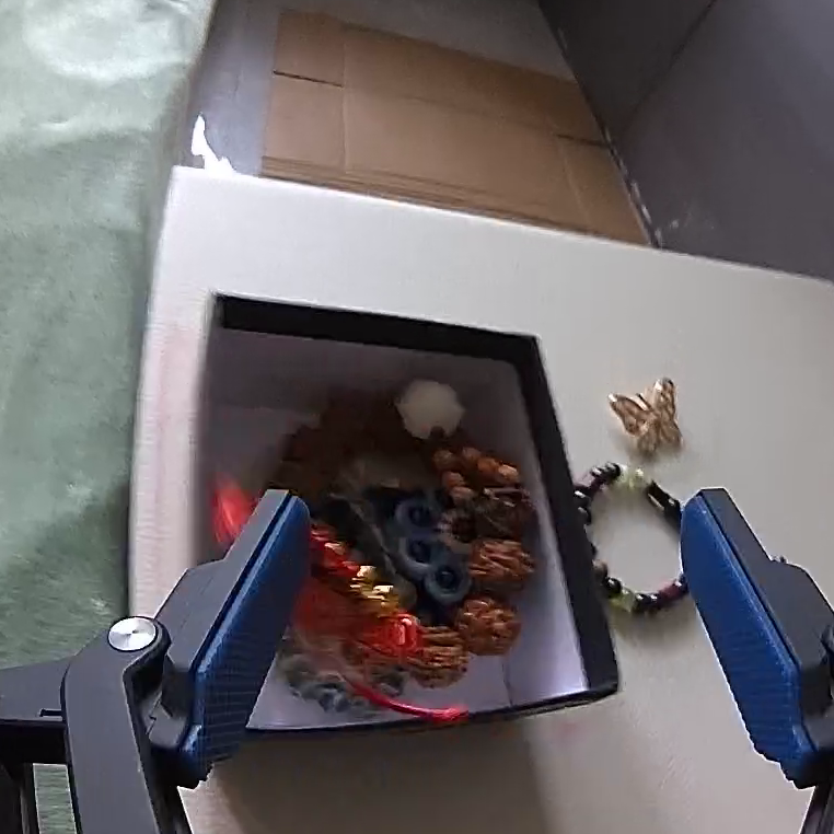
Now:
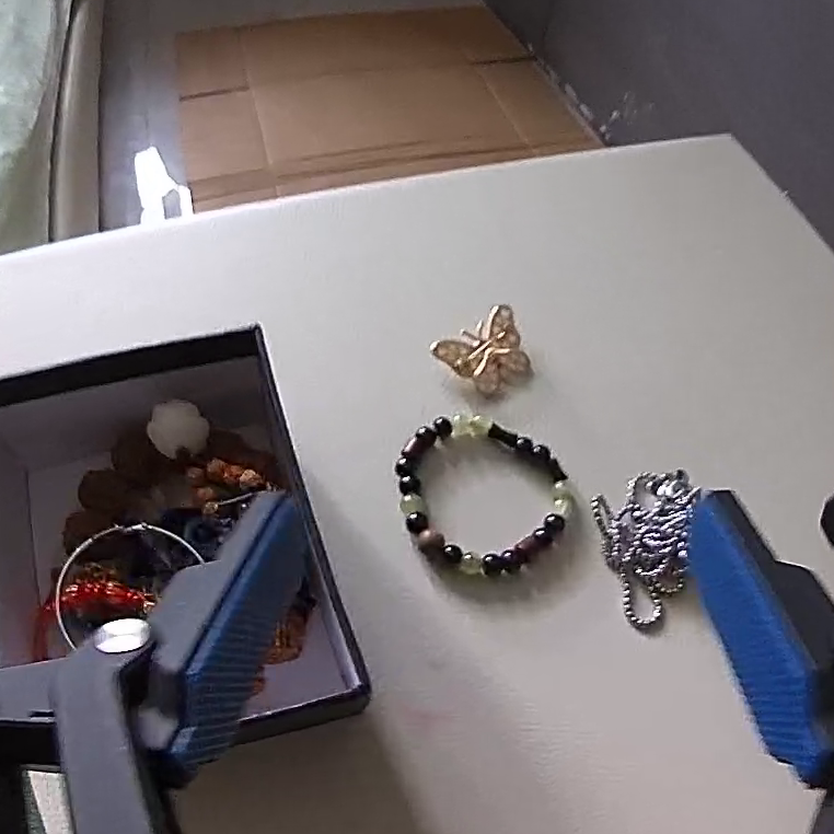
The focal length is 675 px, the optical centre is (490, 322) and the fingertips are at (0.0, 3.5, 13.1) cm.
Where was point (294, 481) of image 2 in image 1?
[542, 489]
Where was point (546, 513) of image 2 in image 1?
[681, 568]
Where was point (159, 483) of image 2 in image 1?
[363, 456]
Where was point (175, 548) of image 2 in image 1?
[388, 525]
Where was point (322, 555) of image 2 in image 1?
[556, 562]
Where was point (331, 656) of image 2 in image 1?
[550, 657]
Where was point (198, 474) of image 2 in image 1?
[449, 458]
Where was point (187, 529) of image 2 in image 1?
[400, 509]
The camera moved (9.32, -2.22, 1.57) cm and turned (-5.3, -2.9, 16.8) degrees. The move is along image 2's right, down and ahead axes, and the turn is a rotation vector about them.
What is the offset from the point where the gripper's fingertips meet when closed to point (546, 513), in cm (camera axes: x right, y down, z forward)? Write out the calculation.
In image 1: (681, 568)
Lens distortion: too large to triangulate
Estimated depth: about 24.3 cm
Right of the camera: about 2.1 cm
Down from the camera: about 7.1 cm
Offset = (right, down, depth) - fingertips = (2.1, 7.1, 24.3) - (0.0, 3.5, 13.1) = (2.1, 3.6, 11.2) cm
Between the fingers? no
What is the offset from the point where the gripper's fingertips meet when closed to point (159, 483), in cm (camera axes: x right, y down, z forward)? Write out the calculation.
In image 1: (363, 456)
Lens distortion: too large to triangulate
Estimated depth: about 20.1 cm
Right of the camera: about -11.1 cm
Down from the camera: about 5.3 cm
Offset = (right, down, depth) - fingertips = (-11.1, 5.3, 20.1) - (0.0, 3.5, 13.1) = (-11.1, 1.8, 7.0) cm
Between the fingers? no
